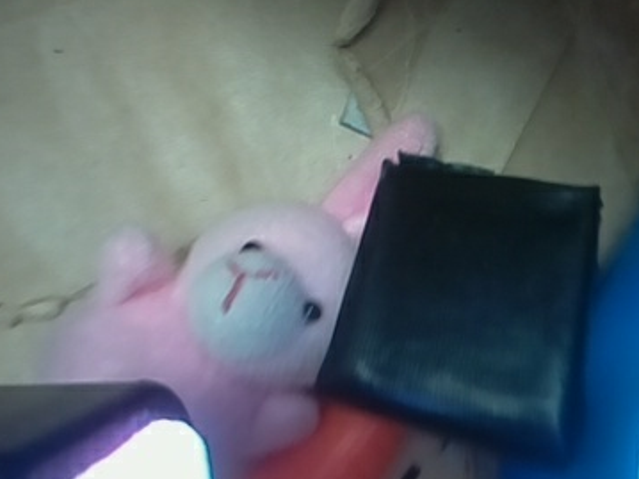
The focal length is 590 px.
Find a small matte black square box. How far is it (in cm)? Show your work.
Pixel: (461, 321)
Edges: (442, 431), (486, 173)
Size in the image = √((486 - 442)² + (431 - 173)²) = 262 px
Physical size ≈ 4.3 cm
Depth = focal length × physical size / size in the image = 590 × 4.3 / 262 = 9.7 cm
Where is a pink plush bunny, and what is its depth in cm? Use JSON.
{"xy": [232, 330], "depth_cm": 9.8}
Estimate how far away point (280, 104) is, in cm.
13.1
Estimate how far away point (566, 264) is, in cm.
9.3
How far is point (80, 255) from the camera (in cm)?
12.6
